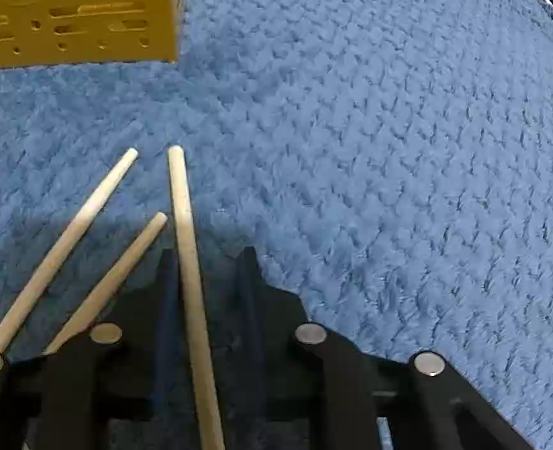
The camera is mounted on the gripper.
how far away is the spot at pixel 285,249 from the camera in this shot 13.6 cm
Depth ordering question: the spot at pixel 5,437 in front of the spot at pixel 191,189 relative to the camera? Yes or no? Yes
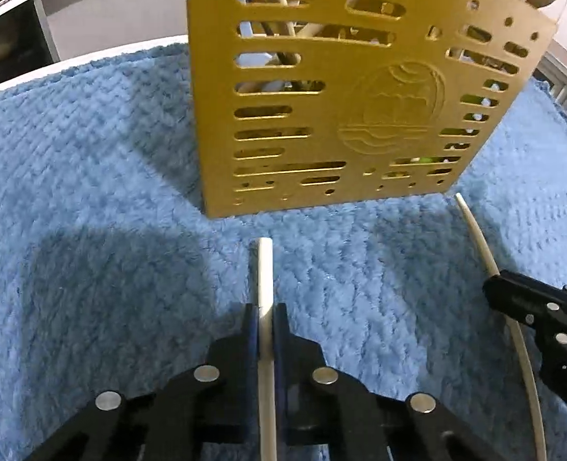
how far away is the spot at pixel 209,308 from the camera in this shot 12.8 cm
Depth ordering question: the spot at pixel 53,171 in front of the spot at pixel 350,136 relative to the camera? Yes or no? No
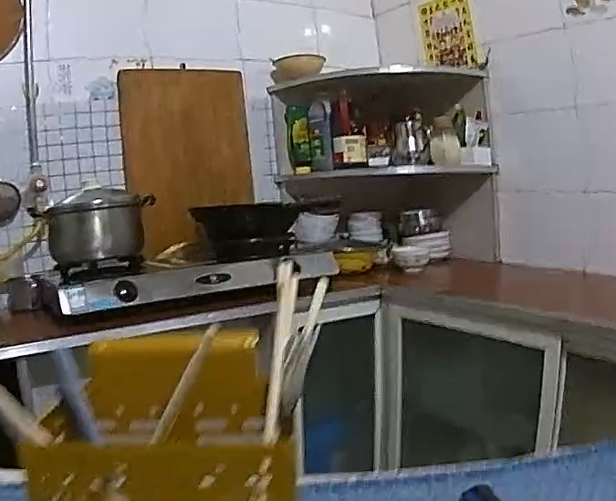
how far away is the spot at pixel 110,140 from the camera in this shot 162.9 cm
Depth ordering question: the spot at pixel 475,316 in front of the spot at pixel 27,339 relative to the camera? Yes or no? No
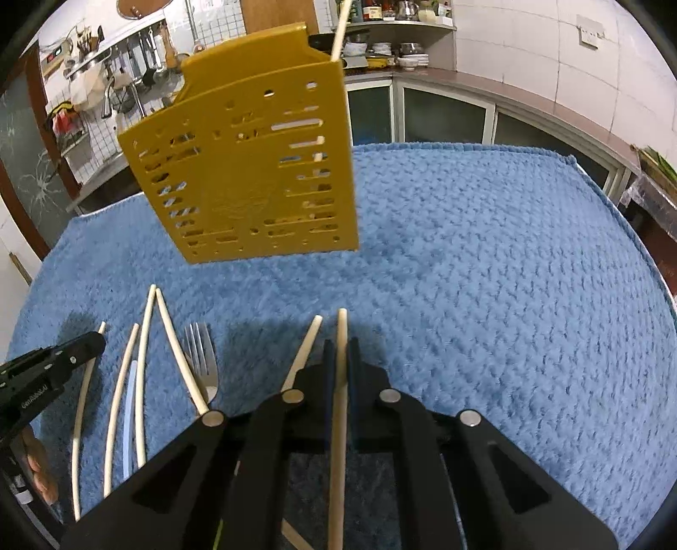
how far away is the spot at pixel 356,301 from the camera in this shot 16.0 cm
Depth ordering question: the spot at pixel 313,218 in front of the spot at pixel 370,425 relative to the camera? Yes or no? No
